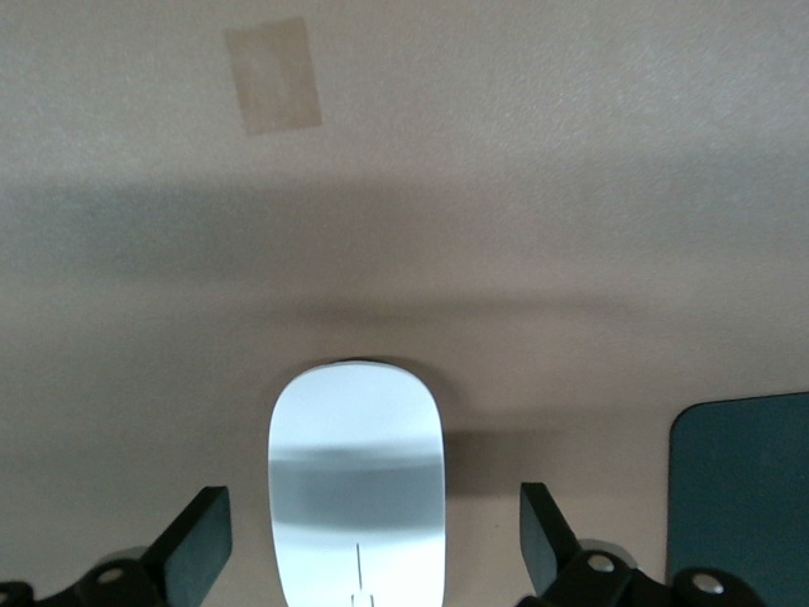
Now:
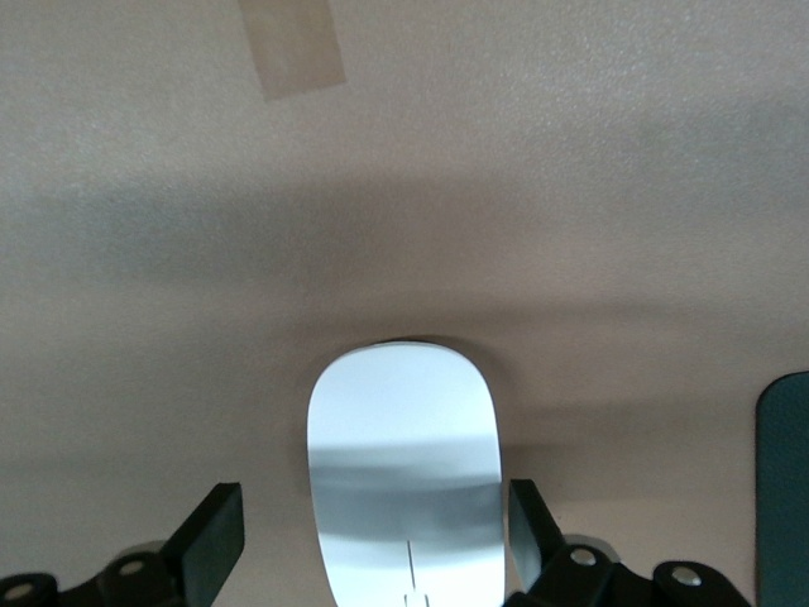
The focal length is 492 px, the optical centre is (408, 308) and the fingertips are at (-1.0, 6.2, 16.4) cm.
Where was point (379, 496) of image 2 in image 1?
[334, 495]
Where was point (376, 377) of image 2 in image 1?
[334, 391]
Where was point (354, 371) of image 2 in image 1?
[315, 385]
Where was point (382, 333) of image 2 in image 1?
[342, 351]
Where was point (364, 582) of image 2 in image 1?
[313, 576]
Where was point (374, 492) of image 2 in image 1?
[329, 492]
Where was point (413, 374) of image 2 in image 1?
[369, 389]
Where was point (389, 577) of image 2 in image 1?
[338, 574]
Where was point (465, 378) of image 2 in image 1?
[415, 393]
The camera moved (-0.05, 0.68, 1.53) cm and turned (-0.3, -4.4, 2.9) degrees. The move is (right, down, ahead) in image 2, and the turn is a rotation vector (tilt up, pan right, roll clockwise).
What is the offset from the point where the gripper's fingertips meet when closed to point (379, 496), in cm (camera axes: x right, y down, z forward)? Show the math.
Match in image 1: (334, 495)
Lens distortion: small
Corrected for the turn = (334, 495) rotated by (0.3, 4.4, -2.9) degrees = (382, 493)
Disparity in x = 382 - 379 = 3 px, too small to triangulate
Depth ≈ 15.3 cm
Right of the camera = (x - centre x) · depth / focal length = (379 - 408) · 15.3 / 492 = -0.9 cm
Down from the camera = (y - centre y) · depth / focal length = (496 - 308) · 15.3 / 492 = 5.8 cm
Offset = (right, down, depth) - fingertips = (-0.9, 5.8, 15.3) - (-1.0, 6.2, 16.4) = (0.1, -0.4, -1.1) cm
Between the fingers? yes
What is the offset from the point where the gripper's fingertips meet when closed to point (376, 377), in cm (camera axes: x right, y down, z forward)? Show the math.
Match in image 1: (334, 391)
Lens distortion: small, but the point shifts too little to triangulate reliably
Depth ≈ 15.0 cm
Right of the camera = (x - centre x) · depth / focal length = (376 - 408) · 15.0 / 492 = -1.0 cm
Down from the camera = (y - centre y) · depth / focal length = (377 - 308) · 15.0 / 492 = 2.1 cm
Offset = (right, down, depth) - fingertips = (-1.0, 2.1, 15.0) - (-1.0, 6.2, 16.4) = (0.0, -4.1, -1.4) cm
Between the fingers? no
